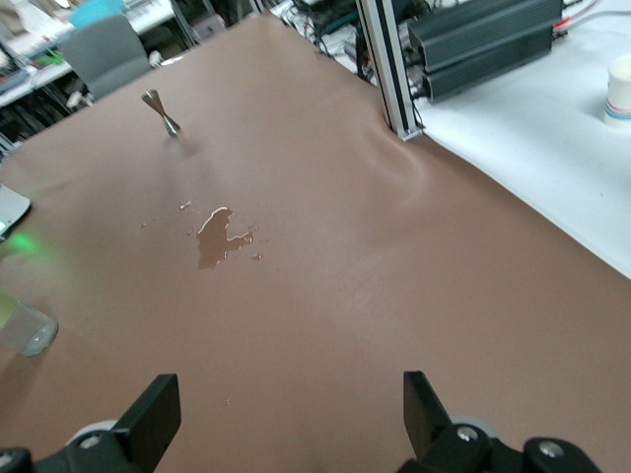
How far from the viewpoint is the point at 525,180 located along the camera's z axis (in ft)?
1.829

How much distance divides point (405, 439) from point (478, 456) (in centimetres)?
33.7

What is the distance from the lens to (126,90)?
1.507 metres

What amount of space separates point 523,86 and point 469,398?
58.5 cm

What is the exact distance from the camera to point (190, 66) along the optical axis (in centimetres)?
140.6

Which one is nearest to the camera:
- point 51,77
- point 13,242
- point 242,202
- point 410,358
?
point 410,358

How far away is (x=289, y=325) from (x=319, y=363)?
7.5cm

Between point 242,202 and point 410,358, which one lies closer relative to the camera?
point 410,358

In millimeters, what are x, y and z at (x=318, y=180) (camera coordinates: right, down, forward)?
(2, -106, 708)

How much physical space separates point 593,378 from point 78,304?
31.83 inches

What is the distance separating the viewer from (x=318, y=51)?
1.094 m

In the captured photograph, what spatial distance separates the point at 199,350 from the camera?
554mm

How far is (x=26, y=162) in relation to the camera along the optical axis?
137.6cm

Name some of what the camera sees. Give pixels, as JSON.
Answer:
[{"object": "jigger", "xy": [159, 110]}]

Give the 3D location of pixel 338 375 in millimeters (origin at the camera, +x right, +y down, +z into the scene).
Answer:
(25, 166, 458)

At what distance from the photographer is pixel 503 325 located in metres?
0.428

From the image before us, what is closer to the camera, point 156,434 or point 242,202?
point 156,434

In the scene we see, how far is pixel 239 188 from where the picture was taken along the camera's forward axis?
2.570 ft
